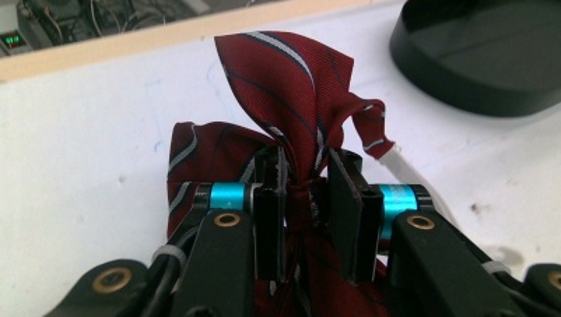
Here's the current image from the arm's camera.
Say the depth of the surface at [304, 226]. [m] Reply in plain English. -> Looking through the camera, the surface at [304, 226] is about 0.096m away.
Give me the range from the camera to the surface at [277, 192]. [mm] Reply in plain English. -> The range from the camera to the surface at [277, 192] is 79mm.
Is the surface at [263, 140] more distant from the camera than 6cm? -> yes
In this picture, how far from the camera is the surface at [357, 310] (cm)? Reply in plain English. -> The estimated depth of the surface at [357, 310] from the camera is 9.1cm.
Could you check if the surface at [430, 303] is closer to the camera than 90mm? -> yes
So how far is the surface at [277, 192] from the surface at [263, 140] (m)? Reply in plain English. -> Straight-line distance, the surface at [277, 192] to the surface at [263, 140]: 0.029m.
